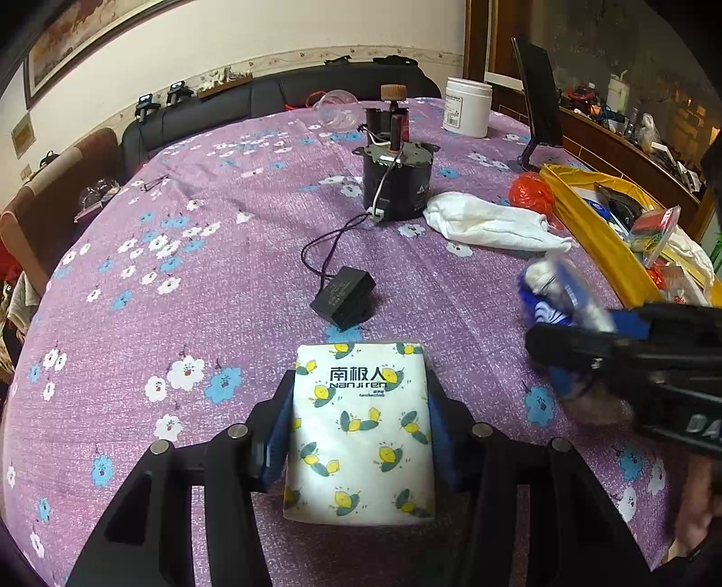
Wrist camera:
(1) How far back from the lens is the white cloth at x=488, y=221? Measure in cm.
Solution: 19cm
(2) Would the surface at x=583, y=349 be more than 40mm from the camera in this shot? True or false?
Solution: true
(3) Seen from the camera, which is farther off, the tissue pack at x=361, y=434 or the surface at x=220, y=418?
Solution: the surface at x=220, y=418
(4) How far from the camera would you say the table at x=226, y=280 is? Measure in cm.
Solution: 18cm
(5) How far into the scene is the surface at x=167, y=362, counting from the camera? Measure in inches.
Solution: 5in
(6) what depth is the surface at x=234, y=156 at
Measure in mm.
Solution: 359mm
